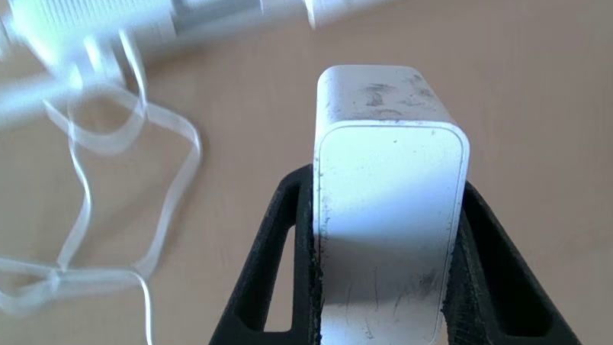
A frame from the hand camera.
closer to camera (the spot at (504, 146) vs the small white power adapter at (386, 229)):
The small white power adapter at (386, 229)
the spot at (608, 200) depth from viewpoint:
295 millimeters
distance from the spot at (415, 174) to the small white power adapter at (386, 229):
13 millimeters
